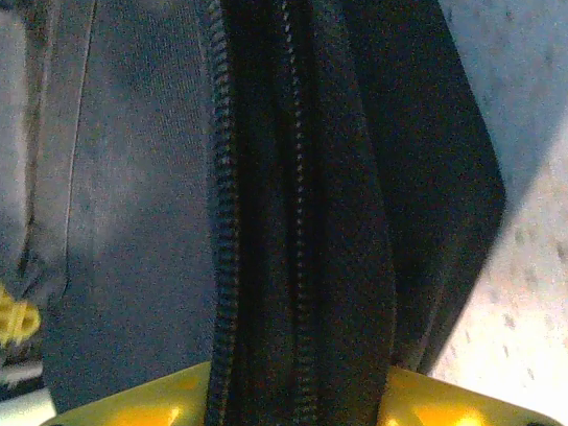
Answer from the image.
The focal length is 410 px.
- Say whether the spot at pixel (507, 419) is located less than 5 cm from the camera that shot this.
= nope
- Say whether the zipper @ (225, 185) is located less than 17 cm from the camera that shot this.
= yep
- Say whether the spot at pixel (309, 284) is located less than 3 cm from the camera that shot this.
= nope
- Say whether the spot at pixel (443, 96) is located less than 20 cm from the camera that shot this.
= yep
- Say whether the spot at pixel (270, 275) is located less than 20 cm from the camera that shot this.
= yep
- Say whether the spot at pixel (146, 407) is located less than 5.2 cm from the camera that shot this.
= nope
